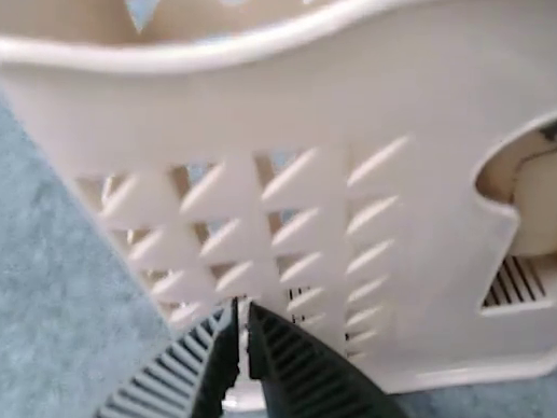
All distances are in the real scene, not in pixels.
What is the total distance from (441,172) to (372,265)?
3.4 centimetres

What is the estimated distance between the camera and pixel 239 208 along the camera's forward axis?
102 millimetres

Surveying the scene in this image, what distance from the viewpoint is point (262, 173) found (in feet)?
0.32

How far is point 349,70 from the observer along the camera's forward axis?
0.257ft

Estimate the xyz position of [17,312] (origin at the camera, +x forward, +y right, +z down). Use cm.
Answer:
(23.2, -12.5, 5.0)

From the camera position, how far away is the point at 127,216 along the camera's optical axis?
0.10 metres

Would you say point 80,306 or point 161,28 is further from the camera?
point 80,306

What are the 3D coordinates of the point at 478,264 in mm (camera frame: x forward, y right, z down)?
(128, 53, 15)

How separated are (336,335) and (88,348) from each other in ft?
0.40

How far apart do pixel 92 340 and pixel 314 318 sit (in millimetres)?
122

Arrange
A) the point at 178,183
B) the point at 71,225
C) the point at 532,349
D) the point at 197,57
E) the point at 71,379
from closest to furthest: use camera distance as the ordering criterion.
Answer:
1. the point at 197,57
2. the point at 178,183
3. the point at 532,349
4. the point at 71,379
5. the point at 71,225

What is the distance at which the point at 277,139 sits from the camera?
88 millimetres

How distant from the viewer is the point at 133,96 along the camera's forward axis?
0.08 meters

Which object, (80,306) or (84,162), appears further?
(80,306)

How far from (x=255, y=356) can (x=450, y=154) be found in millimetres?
62

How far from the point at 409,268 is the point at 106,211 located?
7.7cm

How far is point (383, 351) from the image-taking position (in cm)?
17.0

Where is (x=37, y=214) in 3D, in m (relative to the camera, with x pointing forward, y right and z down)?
(0.272, -0.134, 0.003)

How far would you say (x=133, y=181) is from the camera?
93 millimetres

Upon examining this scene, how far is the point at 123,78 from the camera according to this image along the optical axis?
7.5 centimetres

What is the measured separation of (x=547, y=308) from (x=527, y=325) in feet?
0.04

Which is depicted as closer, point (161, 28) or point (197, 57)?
point (197, 57)

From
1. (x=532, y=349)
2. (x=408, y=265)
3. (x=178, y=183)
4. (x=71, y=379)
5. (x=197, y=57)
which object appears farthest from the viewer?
(x=71, y=379)
